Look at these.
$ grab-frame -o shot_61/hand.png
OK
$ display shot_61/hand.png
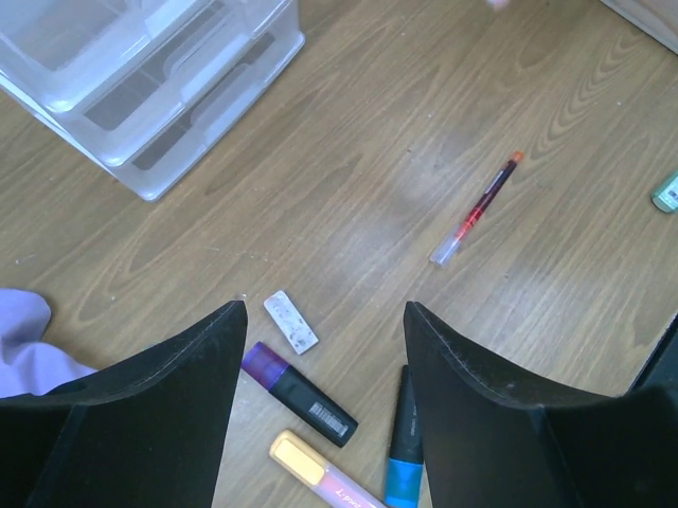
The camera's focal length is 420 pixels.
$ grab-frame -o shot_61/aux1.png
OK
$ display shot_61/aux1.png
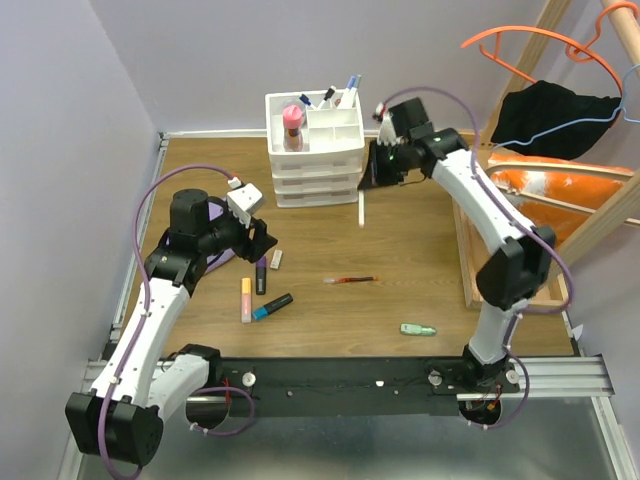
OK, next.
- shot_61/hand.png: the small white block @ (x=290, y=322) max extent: 2.2 in.
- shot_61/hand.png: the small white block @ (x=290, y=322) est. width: 0.8 in.
